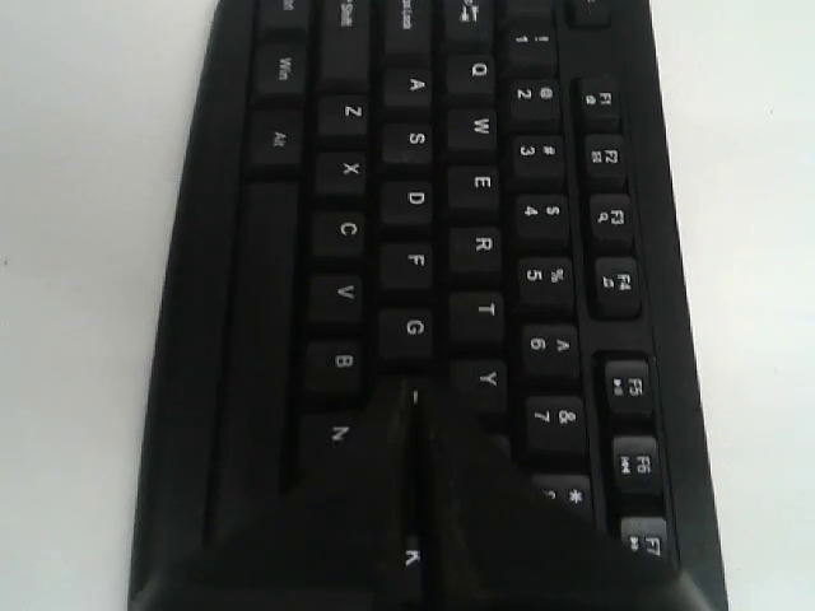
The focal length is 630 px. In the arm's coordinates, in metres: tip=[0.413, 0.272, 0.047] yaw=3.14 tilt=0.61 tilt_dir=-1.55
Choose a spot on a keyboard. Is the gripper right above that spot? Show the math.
Keyboard: at (425, 185)
Spot straight below the gripper: (412, 451)
Gap right in the image ≈ 0.004 m
Gap up in the image ≈ 0.072 m
Image right, in the arm's axes = (cos(yaw), sin(yaw)) = (cos(3.14), sin(3.14)) = (-1.000, 0.002)
Image up, in the arm's axes = (-sin(yaw), cos(yaw)) = (-0.002, -1.000)
Move = gap right × image right + gap up × image up = 0.004 × (-1.000, 0.002) + 0.072 × (-0.002, -1.000) = (-0.004, -0.072) m
New position = tip + move = (0.413, 0.272) + (-0.004, -0.072) = (0.409, 0.200) m
Length of the move = √((-0.004)² + (-0.072)²) = 0.072 m
Lined up (within 0.02 m)? 0.072 ≥ 0.02, so no
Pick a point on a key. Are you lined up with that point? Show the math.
Key: at (338, 47)
Spot straight below the gripper: (412, 451)
Gap right in the image ≈ -0.023 m
Gap up in the image ≈ 0.117 m
Image right, in the arm's axes = (cos(yaw), sin(yaw)) = (cos(3.14), sin(3.14)) = (-1.000, 0.002)
Image up, in the arm's axes = (-sin(yaw), cos(yaw)) = (-0.002, -1.000)
Move = gap right × image right + gap up × image up = -0.023 × (-1.000, 0.002) + 0.117 × (-0.002, -1.000) = (0.023, -0.117) m
New position = tip + move = (0.413, 0.272) + (0.023, -0.117) = (0.436, 0.155) m
Length of the move = √(0.023² + (-0.117)²) = 0.119 m
Lined up (within 0.02 m)? 0.119 ≥ 0.02, so no
